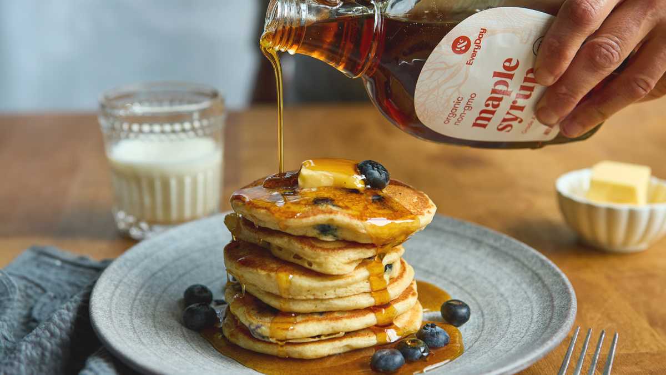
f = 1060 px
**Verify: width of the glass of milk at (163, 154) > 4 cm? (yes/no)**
Yes

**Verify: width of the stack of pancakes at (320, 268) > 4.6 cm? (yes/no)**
Yes

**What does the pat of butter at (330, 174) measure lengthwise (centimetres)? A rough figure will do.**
Roughly 3 cm

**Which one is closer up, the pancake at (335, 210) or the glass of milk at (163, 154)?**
The pancake

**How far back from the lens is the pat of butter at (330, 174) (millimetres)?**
Roughly 552 mm

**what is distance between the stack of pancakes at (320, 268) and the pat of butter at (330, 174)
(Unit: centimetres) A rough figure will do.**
Roughly 5 cm

